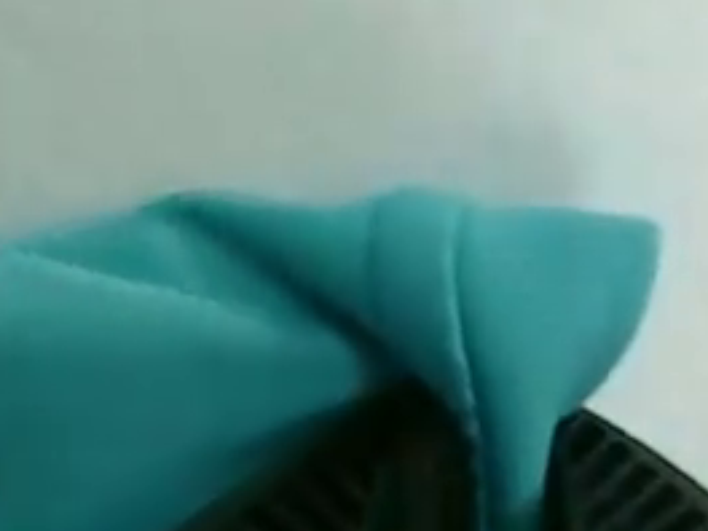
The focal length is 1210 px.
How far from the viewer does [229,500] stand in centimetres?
11.0

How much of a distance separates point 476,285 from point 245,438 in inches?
1.09

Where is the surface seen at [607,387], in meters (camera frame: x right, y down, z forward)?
(0.025, 0.012, 0.120)

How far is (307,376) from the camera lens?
0.399 ft

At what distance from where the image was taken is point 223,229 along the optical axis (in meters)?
0.120

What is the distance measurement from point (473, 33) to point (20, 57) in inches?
1.70

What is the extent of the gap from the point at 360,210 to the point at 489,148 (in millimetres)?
14

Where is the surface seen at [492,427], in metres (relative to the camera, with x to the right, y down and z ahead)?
(0.013, 0.016, 0.119)

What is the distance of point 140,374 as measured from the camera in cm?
12.1

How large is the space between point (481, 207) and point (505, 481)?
0.027 meters

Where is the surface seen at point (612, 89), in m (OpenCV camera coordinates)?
(0.025, -0.017, 0.115)

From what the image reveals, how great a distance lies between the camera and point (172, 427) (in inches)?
4.82

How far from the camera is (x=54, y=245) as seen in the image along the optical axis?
12.3 centimetres

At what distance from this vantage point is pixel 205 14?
11.9cm

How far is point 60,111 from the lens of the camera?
123mm

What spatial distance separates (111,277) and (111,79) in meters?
0.019

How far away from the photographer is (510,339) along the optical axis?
117mm

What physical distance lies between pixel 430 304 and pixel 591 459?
21mm
